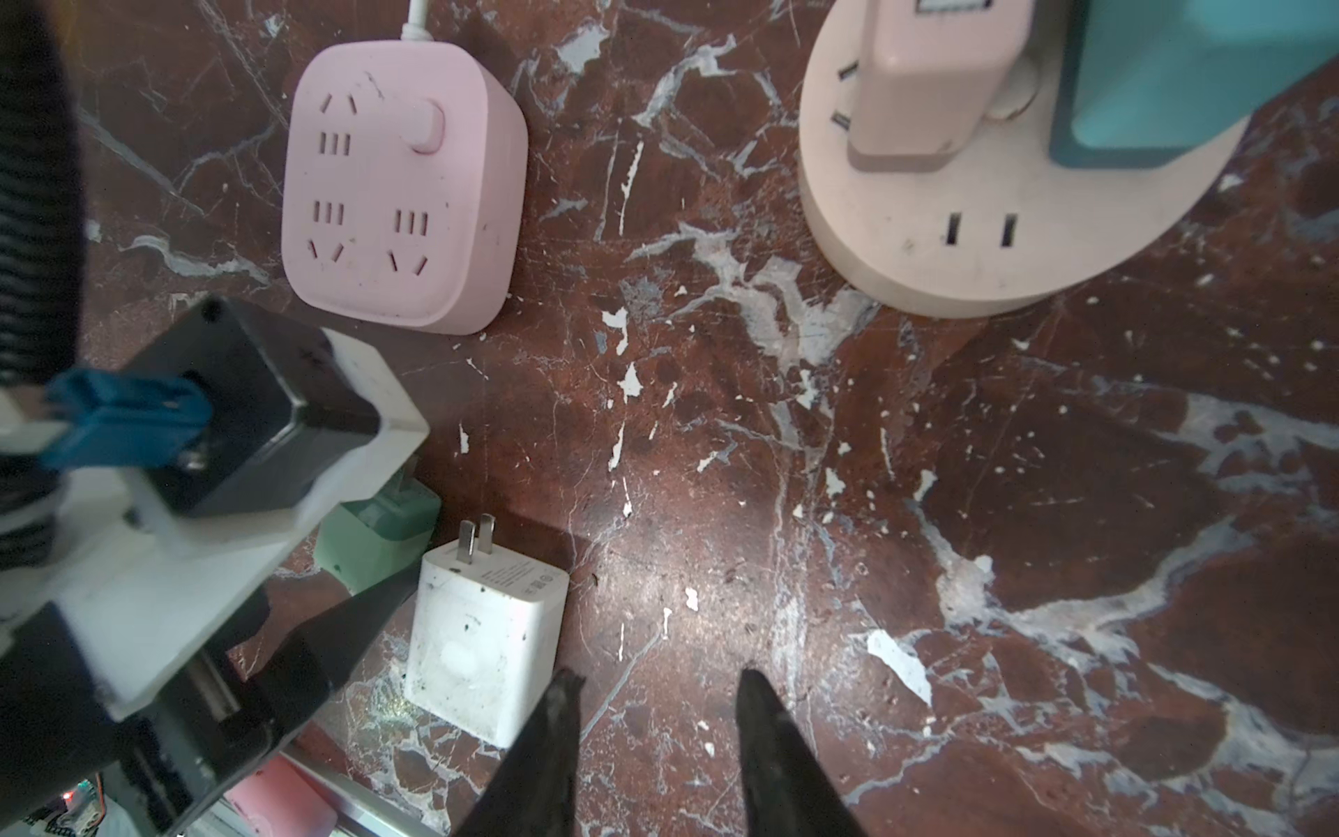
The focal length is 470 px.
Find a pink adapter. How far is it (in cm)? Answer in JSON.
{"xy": [406, 132], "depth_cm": 17.2}
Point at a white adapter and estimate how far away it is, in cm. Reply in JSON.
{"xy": [490, 594], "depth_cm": 17.5}
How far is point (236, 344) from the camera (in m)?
0.09
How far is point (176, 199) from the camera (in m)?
0.26
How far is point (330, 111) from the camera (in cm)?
18.7
